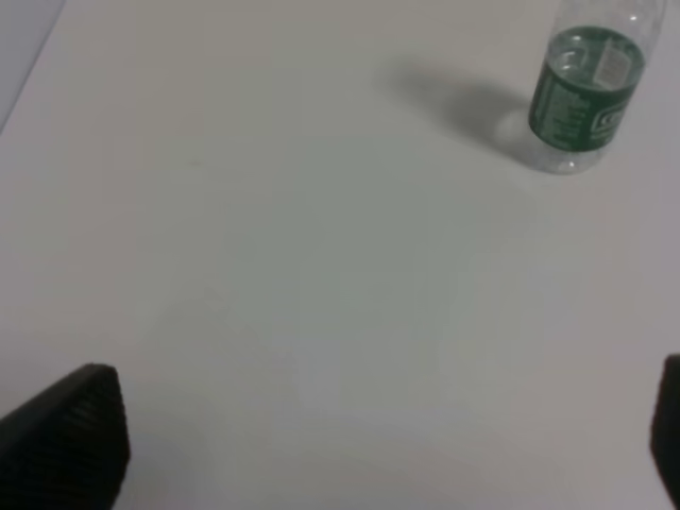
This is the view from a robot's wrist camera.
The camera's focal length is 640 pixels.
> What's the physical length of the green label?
The longest visible dimension of the green label is 8.0 cm.
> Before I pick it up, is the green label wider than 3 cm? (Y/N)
Y
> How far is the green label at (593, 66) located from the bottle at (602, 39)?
A string stretched from the green label at (593, 66) to the bottle at (602, 39) would measure 1.5 cm.
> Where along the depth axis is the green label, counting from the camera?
Along the camera's viewing axis, the green label is 38.1 cm out.
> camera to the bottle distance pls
The distance from the camera to the bottle is 37.5 cm.
